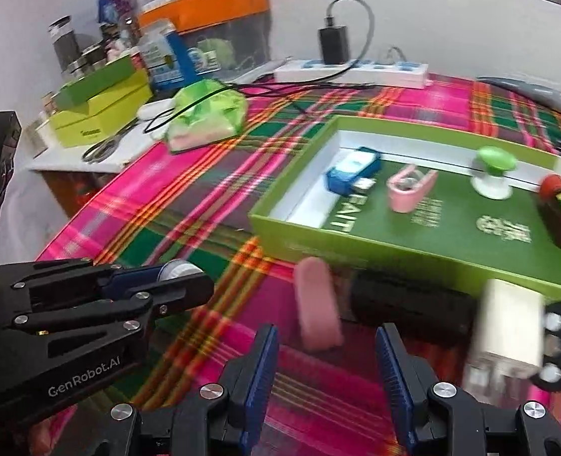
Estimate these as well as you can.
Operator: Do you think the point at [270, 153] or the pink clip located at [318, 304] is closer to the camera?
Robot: The pink clip located at [318, 304], I think.
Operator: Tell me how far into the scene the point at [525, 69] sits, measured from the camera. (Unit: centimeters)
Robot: 41.8 cm.
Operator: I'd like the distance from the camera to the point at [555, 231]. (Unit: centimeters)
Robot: Estimated at 15.0 cm.
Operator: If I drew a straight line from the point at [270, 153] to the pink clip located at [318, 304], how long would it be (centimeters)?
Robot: ~19.9 cm
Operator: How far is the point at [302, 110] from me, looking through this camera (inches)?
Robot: Approximately 14.5 in.
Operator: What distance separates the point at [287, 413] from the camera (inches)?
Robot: Somewhere near 5.0 in.
